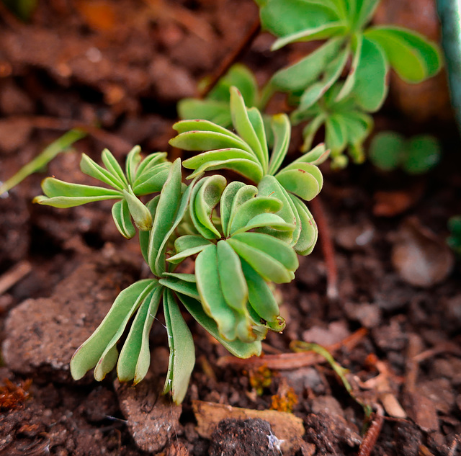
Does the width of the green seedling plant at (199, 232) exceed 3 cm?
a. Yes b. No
a. Yes
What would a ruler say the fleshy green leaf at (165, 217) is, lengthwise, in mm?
18 mm.
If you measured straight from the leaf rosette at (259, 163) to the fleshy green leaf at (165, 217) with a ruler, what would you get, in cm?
1.8 cm.
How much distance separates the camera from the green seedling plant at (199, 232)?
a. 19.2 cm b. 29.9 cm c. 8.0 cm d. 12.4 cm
c. 8.0 cm
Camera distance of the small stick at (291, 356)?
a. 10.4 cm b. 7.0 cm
a. 10.4 cm
